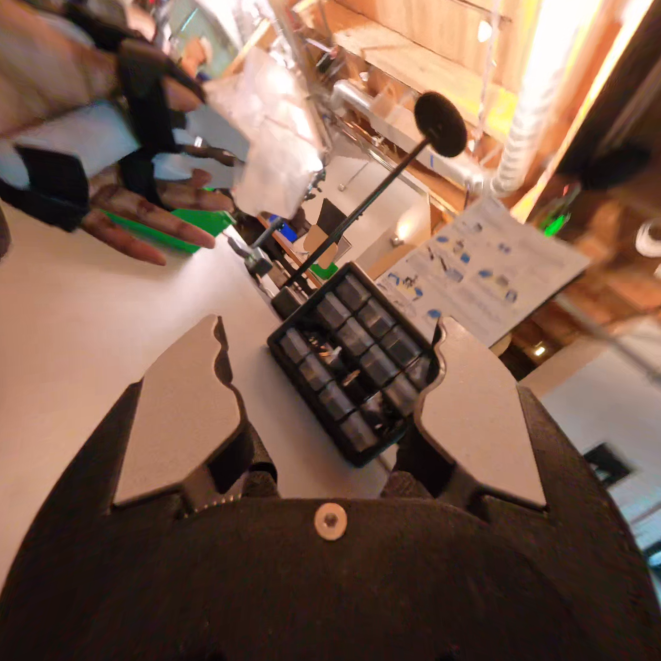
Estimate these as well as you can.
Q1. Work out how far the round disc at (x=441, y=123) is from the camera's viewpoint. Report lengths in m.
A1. Somewhere near 1.583 metres.

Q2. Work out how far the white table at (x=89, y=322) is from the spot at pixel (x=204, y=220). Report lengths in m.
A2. Best guess: 0.305 metres.

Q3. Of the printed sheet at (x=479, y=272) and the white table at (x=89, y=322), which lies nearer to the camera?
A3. The white table is closer.

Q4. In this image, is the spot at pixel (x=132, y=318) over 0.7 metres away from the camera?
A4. nope

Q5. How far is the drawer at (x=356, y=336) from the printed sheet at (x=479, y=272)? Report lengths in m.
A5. About 0.379 metres.

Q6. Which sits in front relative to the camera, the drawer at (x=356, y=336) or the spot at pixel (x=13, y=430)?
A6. The spot at pixel (x=13, y=430).

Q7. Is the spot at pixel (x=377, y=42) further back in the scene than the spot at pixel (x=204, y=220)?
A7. yep

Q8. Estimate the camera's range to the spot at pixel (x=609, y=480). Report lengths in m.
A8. 3.596 metres from the camera.

